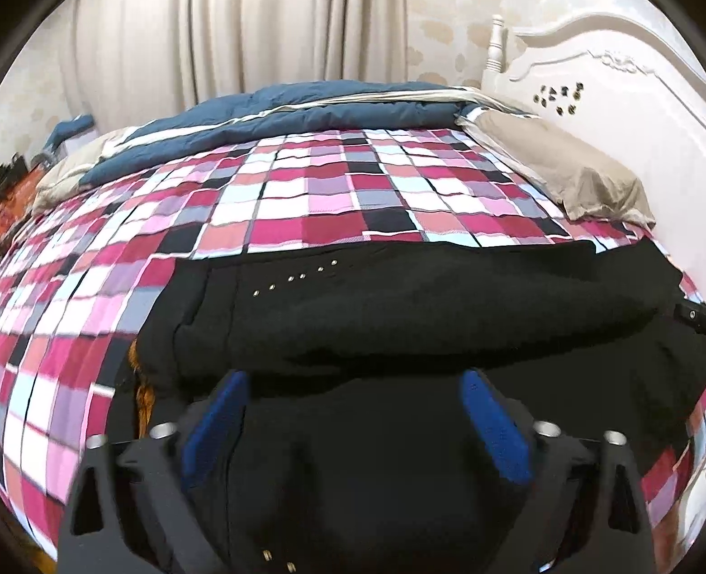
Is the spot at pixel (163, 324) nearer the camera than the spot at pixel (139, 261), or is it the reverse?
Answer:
The closer one is the spot at pixel (163, 324).
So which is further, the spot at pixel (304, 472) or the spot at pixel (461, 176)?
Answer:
The spot at pixel (461, 176) sits farther back.
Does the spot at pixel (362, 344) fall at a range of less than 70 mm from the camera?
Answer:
No
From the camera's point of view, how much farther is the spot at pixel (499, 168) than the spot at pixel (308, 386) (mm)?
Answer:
The spot at pixel (499, 168) sits 301 mm further back.
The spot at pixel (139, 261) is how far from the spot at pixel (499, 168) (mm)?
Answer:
640 mm
